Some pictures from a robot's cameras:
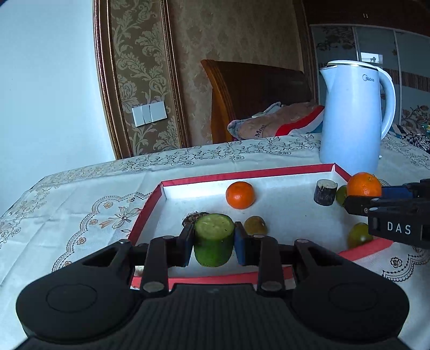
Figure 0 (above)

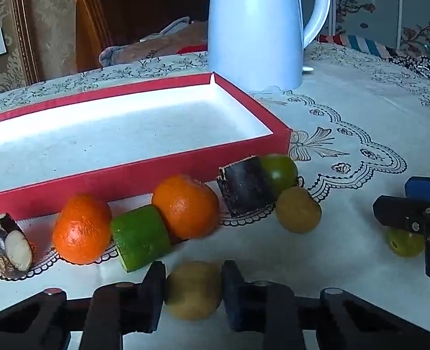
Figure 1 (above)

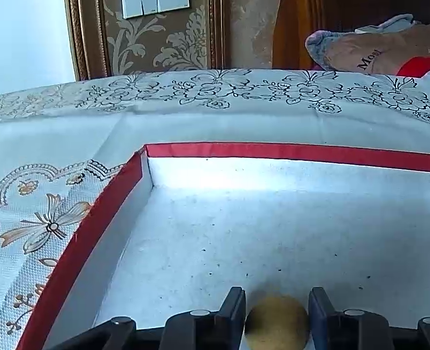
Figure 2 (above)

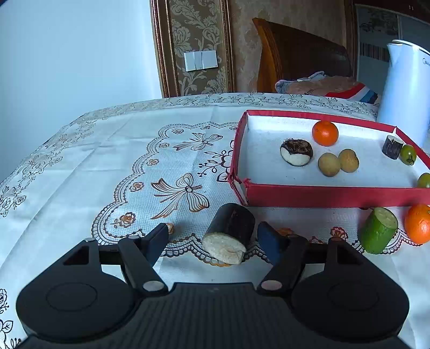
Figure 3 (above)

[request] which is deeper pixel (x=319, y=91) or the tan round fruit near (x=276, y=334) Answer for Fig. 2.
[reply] Pixel (x=319, y=91)
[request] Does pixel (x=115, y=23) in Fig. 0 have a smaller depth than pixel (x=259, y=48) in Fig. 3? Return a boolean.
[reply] True
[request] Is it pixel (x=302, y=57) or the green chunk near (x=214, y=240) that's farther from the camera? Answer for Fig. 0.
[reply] Pixel (x=302, y=57)
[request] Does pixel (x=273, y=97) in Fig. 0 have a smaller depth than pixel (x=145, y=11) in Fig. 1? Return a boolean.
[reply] False
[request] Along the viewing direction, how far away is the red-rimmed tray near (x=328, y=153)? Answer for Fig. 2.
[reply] ~238 millimetres
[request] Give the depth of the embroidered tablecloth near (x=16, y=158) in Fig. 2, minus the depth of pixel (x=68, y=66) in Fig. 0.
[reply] -251 millimetres
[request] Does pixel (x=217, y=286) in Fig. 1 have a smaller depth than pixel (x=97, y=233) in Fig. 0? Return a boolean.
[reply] True
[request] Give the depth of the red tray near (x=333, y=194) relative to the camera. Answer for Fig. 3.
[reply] ~160 millimetres
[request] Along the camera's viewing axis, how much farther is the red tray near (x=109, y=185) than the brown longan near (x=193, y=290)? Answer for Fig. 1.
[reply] ~97 millimetres
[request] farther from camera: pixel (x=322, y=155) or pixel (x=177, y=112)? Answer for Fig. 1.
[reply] Pixel (x=177, y=112)
